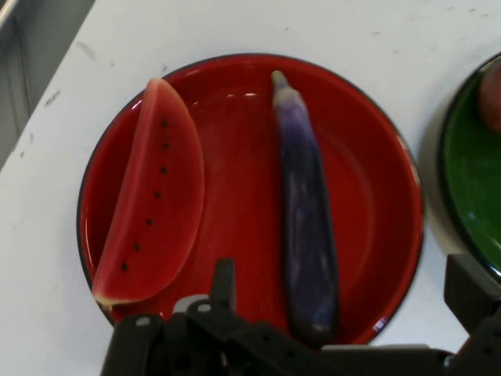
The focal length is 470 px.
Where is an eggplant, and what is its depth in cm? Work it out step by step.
Location: (305, 212)
Edge pixels: (295, 90), (317, 346)
Span in the image = √((317 - 295)² + (346 - 90)²) = 257 px
True span ≈ 18.4 cm
Depth = focal length × true span / span in the image = 470 × 18.4 / 257 = 33.6 cm
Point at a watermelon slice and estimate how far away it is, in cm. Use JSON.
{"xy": [152, 204], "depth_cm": 30.7}
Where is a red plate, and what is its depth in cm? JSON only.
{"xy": [369, 164], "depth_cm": 35.9}
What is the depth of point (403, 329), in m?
0.332
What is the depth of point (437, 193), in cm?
36.3
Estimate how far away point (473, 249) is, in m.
0.321
